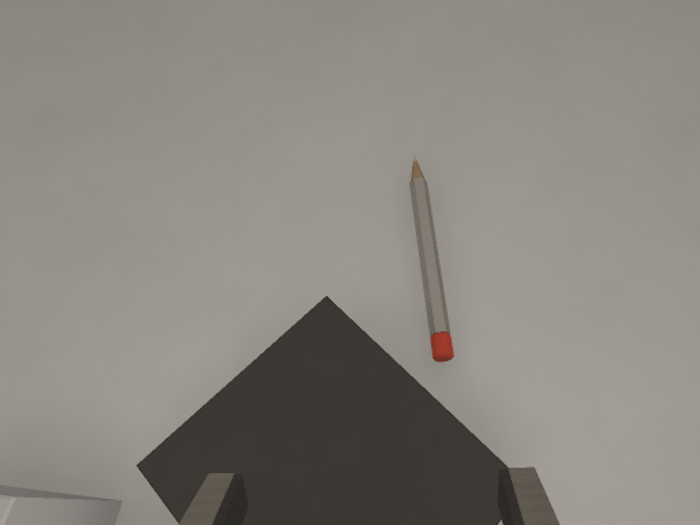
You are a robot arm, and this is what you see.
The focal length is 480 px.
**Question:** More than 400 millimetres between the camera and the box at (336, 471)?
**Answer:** no

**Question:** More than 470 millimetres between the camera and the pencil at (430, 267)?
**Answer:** no

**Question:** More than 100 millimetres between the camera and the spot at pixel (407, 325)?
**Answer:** yes

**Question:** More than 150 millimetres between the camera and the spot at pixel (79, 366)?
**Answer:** yes

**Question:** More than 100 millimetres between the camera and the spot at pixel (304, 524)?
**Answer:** yes

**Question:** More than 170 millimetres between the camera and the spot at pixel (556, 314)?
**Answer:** yes

